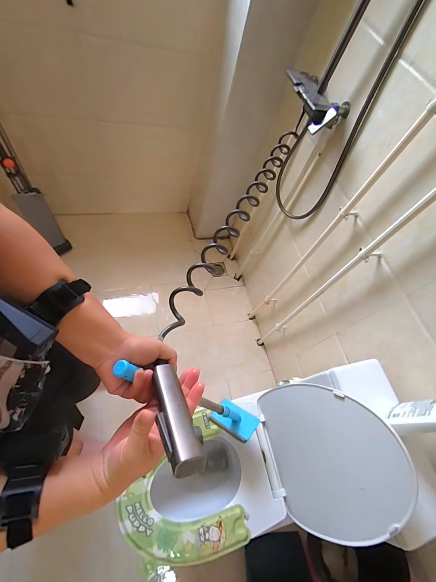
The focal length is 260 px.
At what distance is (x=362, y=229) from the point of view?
2.404 ft

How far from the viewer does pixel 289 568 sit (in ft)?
3.367

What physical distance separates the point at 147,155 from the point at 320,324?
1.361 meters

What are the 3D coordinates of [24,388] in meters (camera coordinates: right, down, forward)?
(-0.235, 0.119, 0.314)

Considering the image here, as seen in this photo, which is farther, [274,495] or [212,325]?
[212,325]

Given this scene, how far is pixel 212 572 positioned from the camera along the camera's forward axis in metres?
1.020

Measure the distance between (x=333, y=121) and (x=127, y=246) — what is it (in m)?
1.259

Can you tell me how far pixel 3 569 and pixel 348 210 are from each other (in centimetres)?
153.4

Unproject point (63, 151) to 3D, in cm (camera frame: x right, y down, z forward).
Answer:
(-86.3, -77.8, 144.6)

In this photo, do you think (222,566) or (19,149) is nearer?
(222,566)

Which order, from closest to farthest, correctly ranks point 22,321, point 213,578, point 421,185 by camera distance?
1. point 22,321
2. point 421,185
3. point 213,578

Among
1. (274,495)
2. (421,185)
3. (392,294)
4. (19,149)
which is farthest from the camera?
(19,149)

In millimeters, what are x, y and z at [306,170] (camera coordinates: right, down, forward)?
(302, -410, 881)

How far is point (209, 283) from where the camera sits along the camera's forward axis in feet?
5.049

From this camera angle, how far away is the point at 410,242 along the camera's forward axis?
2.055ft

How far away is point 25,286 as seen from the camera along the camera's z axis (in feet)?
1.006

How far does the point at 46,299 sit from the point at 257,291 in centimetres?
129.0

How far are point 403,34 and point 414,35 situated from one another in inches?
1.15

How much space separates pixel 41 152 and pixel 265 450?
1737mm

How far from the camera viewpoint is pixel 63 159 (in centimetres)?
146.5

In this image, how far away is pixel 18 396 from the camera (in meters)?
0.314

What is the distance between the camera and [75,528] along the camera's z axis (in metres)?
0.925

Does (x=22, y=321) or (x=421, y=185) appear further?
(x=421, y=185)
